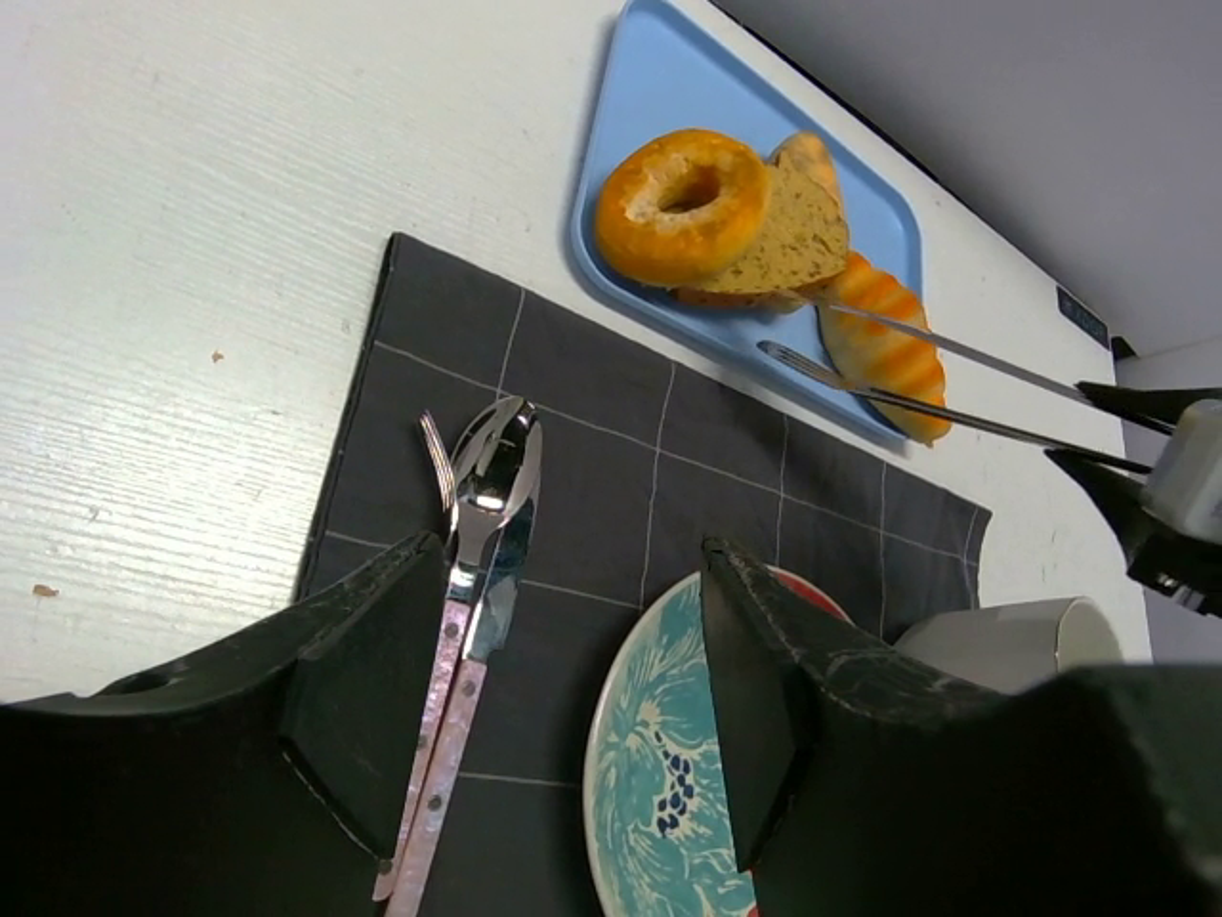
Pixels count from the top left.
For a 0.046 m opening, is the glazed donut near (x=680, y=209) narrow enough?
no
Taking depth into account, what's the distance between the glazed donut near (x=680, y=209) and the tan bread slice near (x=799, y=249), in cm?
8
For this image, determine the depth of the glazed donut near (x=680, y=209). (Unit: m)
0.41
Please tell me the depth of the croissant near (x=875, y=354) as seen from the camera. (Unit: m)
0.49
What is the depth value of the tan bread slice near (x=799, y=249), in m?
0.44
